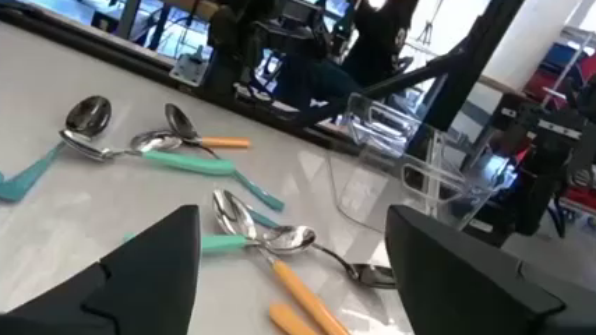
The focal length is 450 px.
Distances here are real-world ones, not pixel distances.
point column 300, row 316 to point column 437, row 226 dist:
294 mm
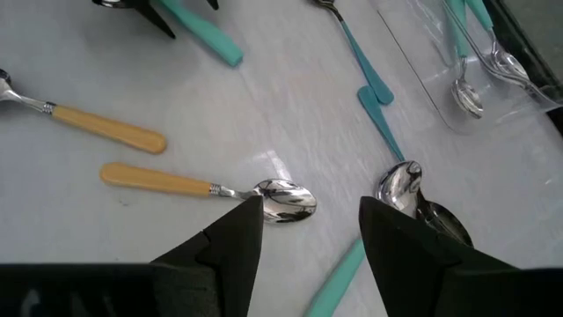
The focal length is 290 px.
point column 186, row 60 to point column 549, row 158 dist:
443 mm
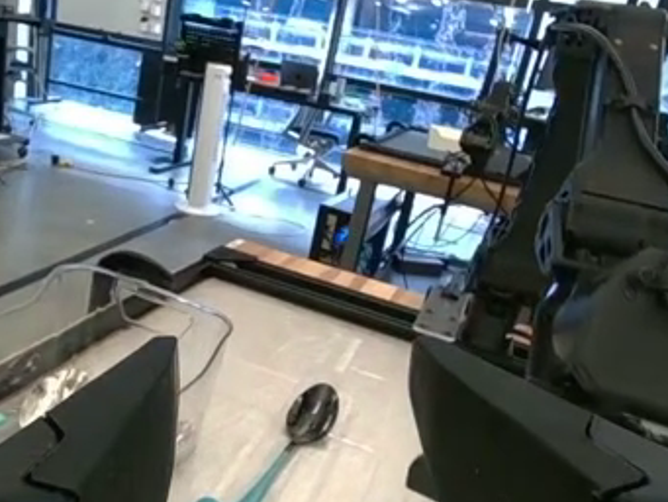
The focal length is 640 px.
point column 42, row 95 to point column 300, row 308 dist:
5103 mm
